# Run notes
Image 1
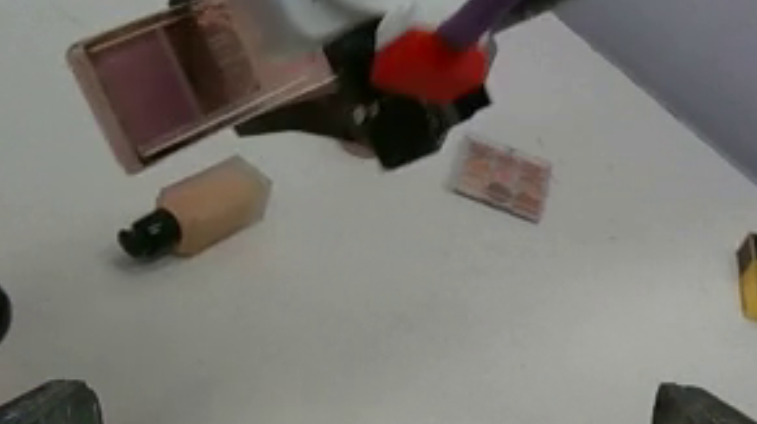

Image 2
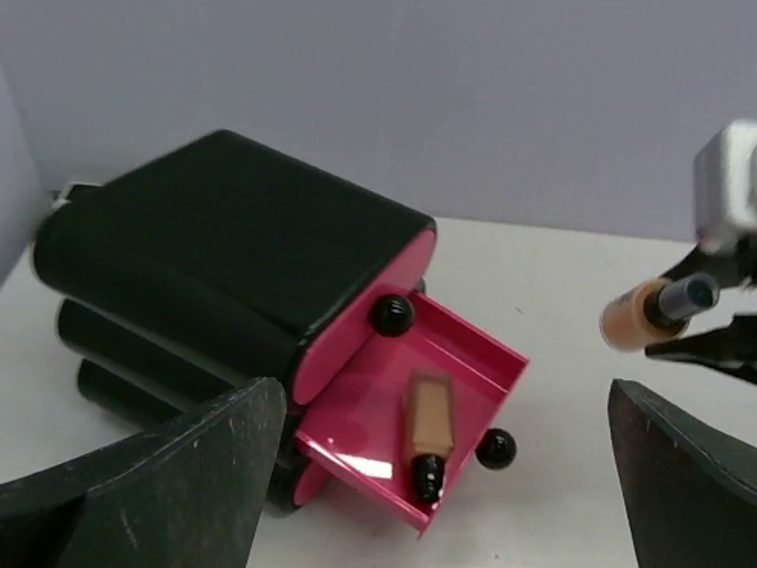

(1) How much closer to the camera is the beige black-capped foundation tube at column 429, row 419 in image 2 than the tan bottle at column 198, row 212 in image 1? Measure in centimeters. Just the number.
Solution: 17.3
